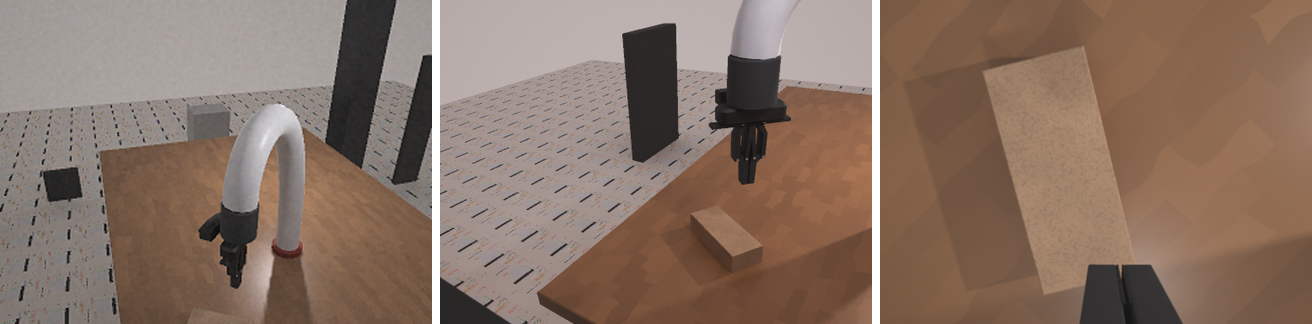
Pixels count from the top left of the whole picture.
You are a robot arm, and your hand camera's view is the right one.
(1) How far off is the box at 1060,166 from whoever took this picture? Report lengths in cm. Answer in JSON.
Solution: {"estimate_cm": 22.4}
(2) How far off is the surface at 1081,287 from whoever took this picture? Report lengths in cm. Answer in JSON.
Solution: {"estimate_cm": 27.1}
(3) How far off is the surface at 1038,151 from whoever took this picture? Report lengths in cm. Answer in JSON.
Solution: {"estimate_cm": 22.2}
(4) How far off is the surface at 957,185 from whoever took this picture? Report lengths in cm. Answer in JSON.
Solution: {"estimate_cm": 26.1}
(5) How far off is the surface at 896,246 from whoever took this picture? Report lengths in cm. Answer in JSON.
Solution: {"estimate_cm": 26.5}
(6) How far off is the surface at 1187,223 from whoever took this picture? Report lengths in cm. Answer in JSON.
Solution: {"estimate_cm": 26.7}
